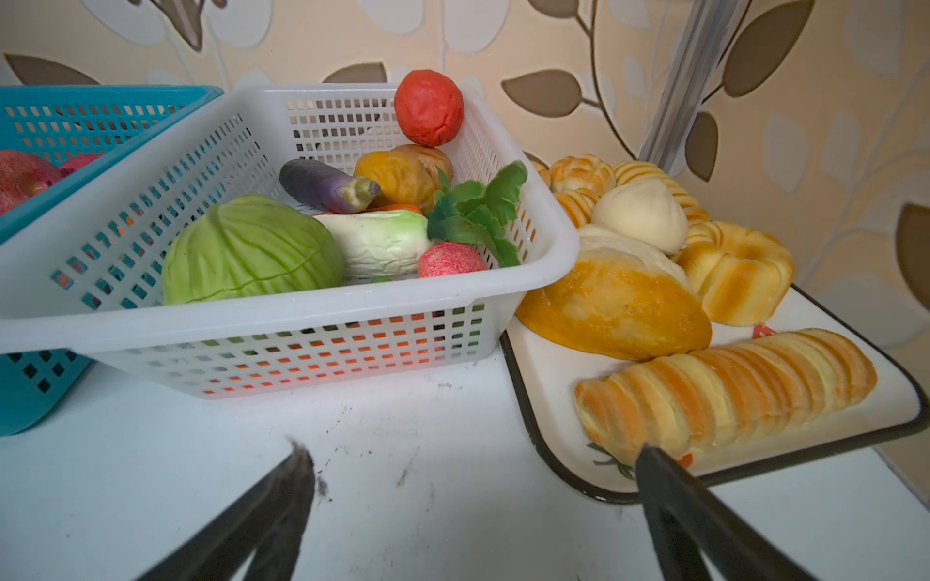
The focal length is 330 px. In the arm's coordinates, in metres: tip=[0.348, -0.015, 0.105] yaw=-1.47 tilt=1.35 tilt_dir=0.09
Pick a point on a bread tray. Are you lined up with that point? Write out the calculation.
Bread tray: pixel (547, 368)
Where the gripper would land, going straight down: (464, 562)
Error right in the picture ≈ 0.055 m
Error up in the picture ≈ 0.100 m
Picture right, in the arm's axes = (cos(yaw), sin(yaw)) = (cos(-1.47), sin(-1.47)) = (0.101, -0.995)
Picture up, in the arm's axes = (-sin(yaw), cos(yaw)) = (0.995, 0.101)
Move = error right · picture right + error up · picture up = 0.055 · (0.101, -0.995) + 0.100 · (0.995, 0.101) = (0.105, -0.045) m
Goal = tip + move = (0.348, -0.015) + (0.105, -0.045) = (0.453, -0.060) m
Distance to move = √(0.105² + (-0.045)²) = 0.114 m
Lined up (within 0.02 m)? 0.114 ≥ 0.02, so no
